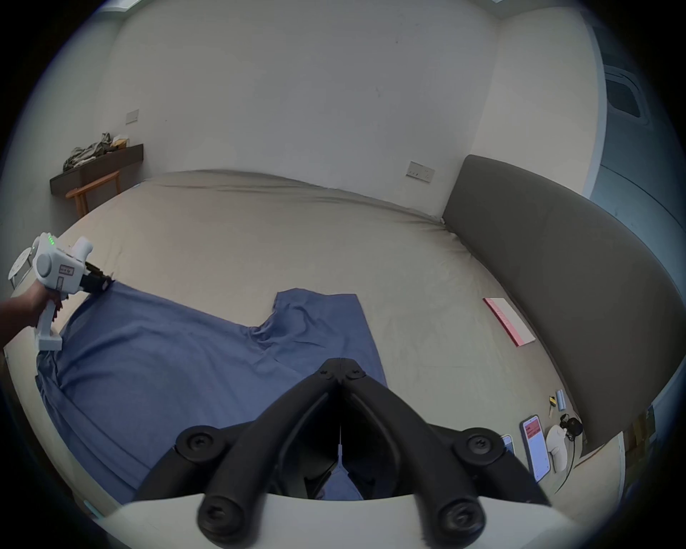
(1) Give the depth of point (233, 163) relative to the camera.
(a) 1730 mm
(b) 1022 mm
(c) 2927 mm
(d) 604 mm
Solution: b
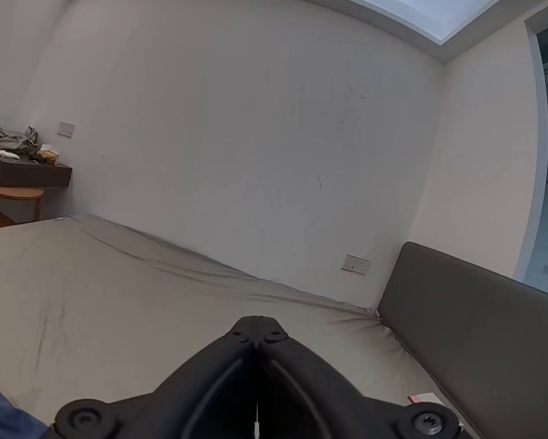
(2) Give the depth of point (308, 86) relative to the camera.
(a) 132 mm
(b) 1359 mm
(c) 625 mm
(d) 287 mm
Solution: b
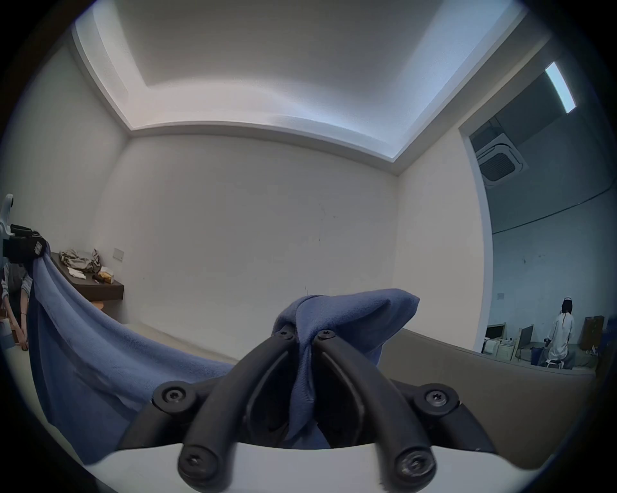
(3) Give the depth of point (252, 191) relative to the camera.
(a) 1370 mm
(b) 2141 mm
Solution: a
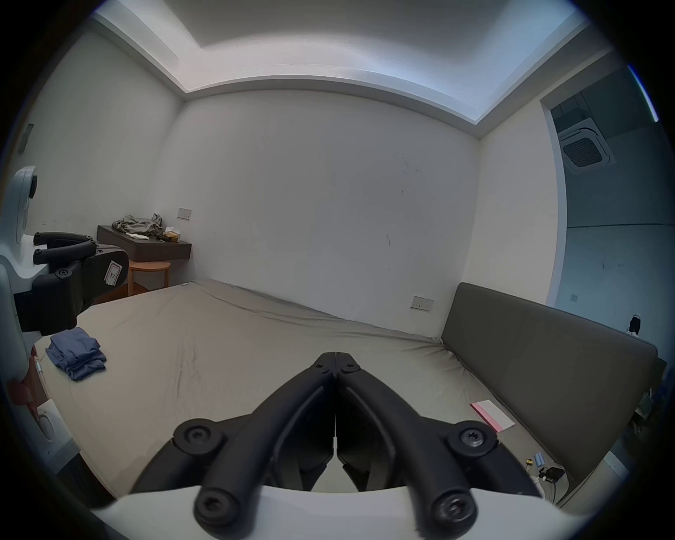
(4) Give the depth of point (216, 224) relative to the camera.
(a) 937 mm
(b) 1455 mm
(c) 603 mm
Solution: b
